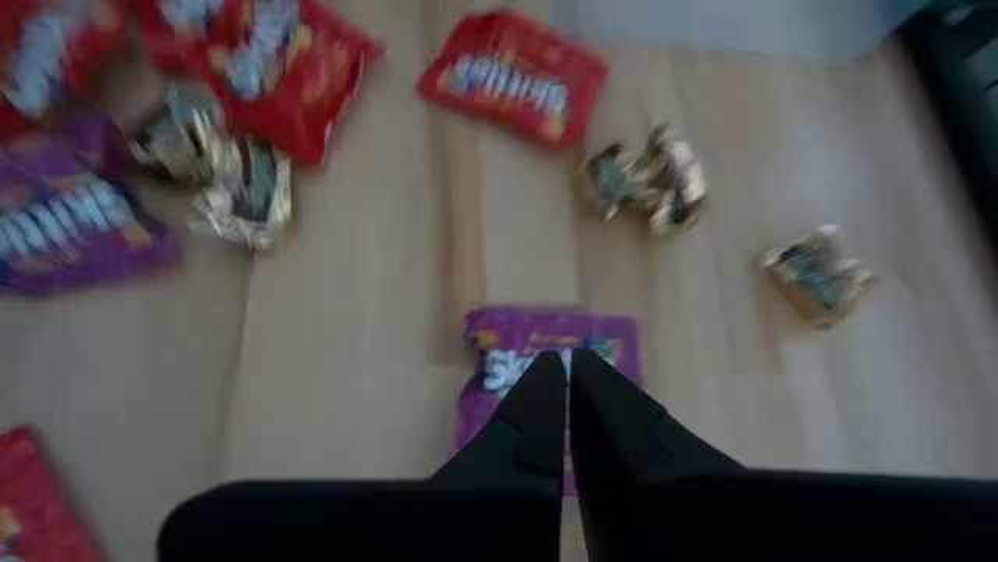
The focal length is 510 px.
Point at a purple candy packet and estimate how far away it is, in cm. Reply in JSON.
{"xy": [81, 236], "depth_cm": 17.8}
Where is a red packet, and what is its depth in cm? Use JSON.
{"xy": [510, 72], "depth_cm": 24.8}
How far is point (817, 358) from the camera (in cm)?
23.8
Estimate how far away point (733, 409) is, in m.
0.22
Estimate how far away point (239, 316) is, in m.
0.19
